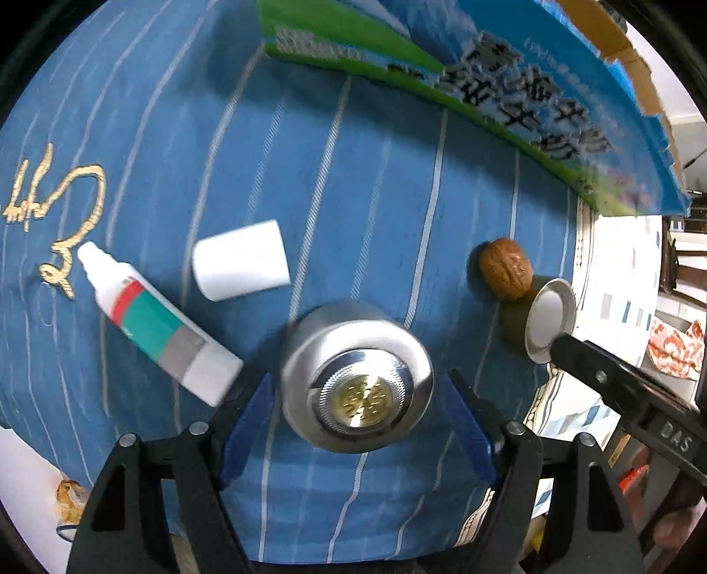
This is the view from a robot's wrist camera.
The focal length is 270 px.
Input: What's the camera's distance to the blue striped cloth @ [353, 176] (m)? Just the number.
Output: 0.139
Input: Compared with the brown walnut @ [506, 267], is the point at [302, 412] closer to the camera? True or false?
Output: true
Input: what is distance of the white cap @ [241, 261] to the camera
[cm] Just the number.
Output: 11.4
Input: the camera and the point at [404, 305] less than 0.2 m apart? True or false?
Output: true
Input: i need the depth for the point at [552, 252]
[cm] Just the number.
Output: 17.2
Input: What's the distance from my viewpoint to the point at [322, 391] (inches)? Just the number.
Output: 4.1
